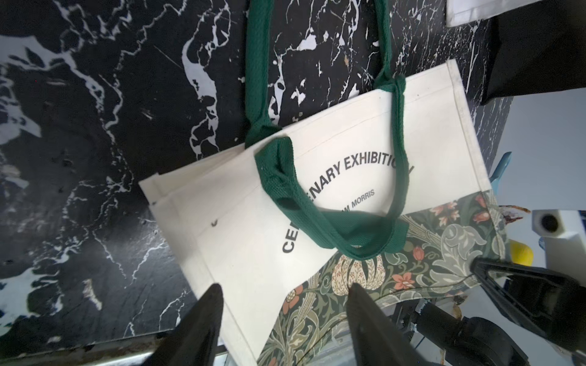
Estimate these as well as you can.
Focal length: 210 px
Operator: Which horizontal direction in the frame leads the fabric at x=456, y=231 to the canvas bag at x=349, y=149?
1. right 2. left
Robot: 2.
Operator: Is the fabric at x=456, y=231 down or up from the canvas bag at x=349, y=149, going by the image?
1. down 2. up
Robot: 1.
